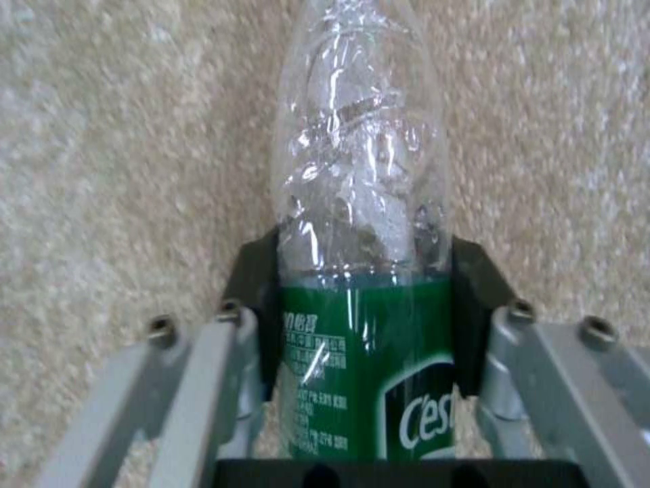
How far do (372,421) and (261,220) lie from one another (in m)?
0.074

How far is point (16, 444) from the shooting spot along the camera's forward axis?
0.130 m

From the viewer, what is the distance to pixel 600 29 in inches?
5.78

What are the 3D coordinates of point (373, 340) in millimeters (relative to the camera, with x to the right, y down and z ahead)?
(13, 20, 91)

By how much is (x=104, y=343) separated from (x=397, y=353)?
11.5 centimetres

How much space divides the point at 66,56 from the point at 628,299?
0.250 meters

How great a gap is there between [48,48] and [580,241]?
228 millimetres

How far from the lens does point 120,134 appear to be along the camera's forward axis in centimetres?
13.0

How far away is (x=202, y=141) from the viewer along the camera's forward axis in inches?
5.23

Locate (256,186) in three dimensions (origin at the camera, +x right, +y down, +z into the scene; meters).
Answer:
(-0.028, -0.017, 0.136)

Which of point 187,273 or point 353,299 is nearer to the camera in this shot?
point 353,299

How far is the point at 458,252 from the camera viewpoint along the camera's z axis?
0.107 metres

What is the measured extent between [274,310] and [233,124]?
0.216 feet

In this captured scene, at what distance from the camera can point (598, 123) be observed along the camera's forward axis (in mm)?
148

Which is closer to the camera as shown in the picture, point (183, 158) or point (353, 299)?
point (353, 299)

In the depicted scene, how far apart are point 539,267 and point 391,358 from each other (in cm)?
9.7

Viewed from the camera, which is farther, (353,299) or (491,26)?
(491,26)

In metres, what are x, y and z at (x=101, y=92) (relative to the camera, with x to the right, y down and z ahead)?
(-0.087, -0.044, 0.128)

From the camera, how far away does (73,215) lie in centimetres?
12.9

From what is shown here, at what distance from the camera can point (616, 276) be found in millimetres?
151

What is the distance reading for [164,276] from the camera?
133 millimetres
